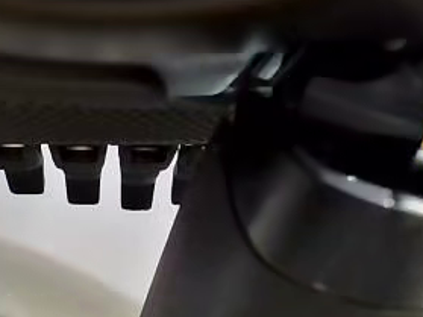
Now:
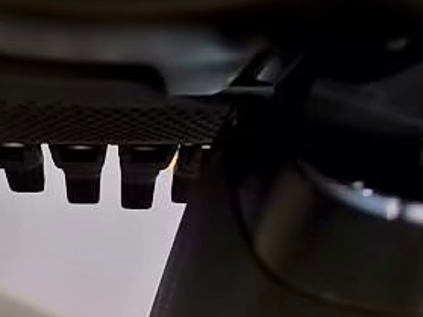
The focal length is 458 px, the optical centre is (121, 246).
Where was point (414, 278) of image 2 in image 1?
on the gripper
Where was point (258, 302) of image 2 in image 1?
on the gripper
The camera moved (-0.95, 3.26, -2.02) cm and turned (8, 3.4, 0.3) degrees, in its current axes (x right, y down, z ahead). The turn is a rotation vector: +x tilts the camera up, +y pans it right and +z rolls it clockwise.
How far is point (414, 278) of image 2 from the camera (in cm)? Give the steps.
Match in image 1: it moves with the camera, so can't triangulate
Depth: about 5.5 cm
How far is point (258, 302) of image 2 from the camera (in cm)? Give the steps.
Match in image 1: it moves with the camera, so can't triangulate
Depth: about 6.0 cm
